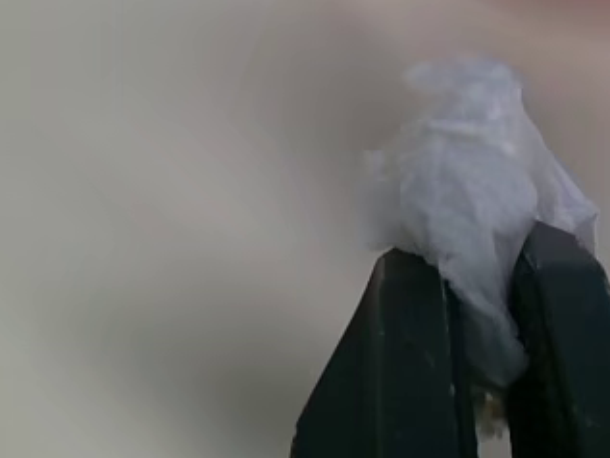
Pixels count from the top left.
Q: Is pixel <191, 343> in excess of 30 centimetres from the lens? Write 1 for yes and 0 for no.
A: 0
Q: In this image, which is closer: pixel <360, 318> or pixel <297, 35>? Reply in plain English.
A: In the comparison between pixel <360, 318> and pixel <297, 35>, the closer to the camera is pixel <360, 318>.
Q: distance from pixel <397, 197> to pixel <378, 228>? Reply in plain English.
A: From pixel <397, 197> to pixel <378, 228> it is 0.6 centimetres.
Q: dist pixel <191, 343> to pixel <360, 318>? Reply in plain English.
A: Straight-line distance, pixel <191, 343> to pixel <360, 318>: 5.9 centimetres.
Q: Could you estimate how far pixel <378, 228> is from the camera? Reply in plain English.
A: The depth of pixel <378, 228> is 8.7 centimetres.
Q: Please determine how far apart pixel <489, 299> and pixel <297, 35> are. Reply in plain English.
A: The direct distance between pixel <489, 299> and pixel <297, 35> works out to 9.5 centimetres.
